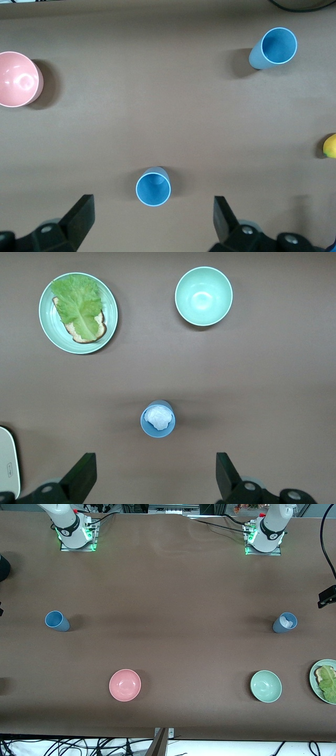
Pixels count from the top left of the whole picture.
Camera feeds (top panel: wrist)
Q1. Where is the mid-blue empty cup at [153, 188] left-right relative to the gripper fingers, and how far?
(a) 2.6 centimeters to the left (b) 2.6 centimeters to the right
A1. (a) 2.6 centimeters to the left

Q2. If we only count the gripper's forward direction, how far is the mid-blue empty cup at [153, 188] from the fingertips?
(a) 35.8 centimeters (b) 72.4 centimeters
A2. (a) 35.8 centimeters

